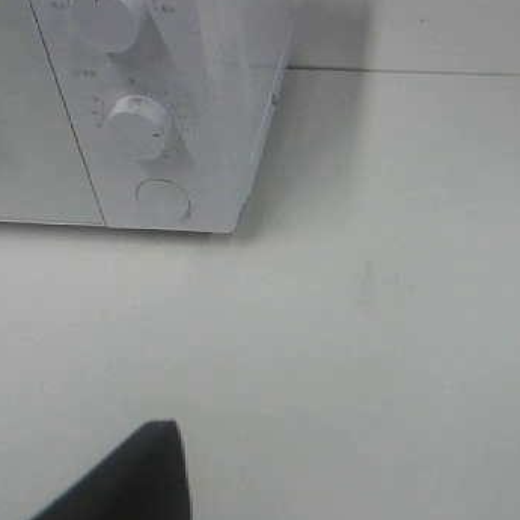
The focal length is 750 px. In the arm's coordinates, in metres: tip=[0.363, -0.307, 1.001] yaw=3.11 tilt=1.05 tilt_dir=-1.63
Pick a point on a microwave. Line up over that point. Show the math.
Microwave: at (73, 70)
Spot straight below the gripper: below the image
Error right in the image ≈ -0.151 m
Error up in the image ≈ 0.318 m
Image right, in the arm's axes = (cos(yaw), sin(yaw)) = (cos(3.11), sin(3.11)) = (-1.000, 0.032)
Image up, in the arm's axes = (-sin(yaw), cos(yaw)) = (-0.032, -1.000)
Move = error right · image right + error up · image up = -0.151 · (-1.000, 0.032) + 0.318 · (-0.032, -1.000) = (0.141, -0.323) m
New position = tip + move = (0.363, -0.307) + (0.141, -0.323) = (0.504, -0.630) m
Distance to move = √(0.141² + (-0.323)²) = 0.352 m
Lined up already (within 0.02 m)? 0.352 ≥ 0.02, so no
